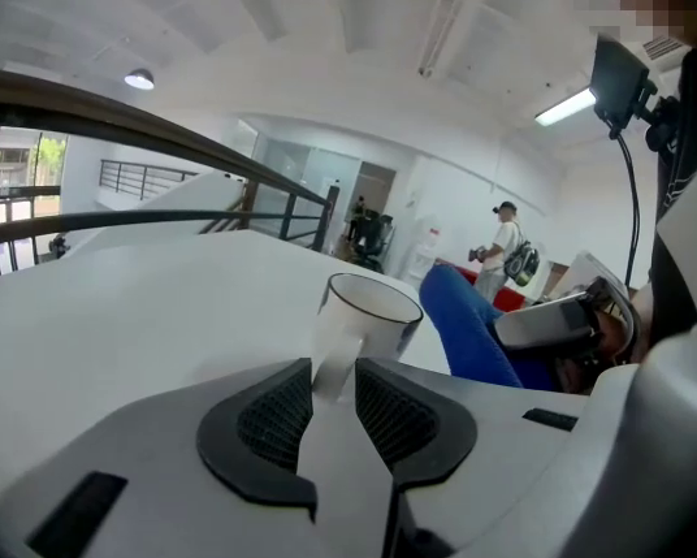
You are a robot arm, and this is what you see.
Between the spot at (150, 256) and the spot at (415, 132), how far is it? In m, please.

About 3.34 metres

I want to know how far the spot at (350, 121) is from the camera. In m, please.

About 2.42 metres

Can you tell how far the spot at (150, 256) is from the camera? In m, please.

About 0.24 metres

i need the depth for the spot at (415, 132)
In m, please.

About 2.43 metres

is the spot at (337, 178) more distant from the lens than the spot at (475, 197)
True or false?

True

What's the camera depth reading for the spot at (204, 99)? In m, please.

About 2.21 metres

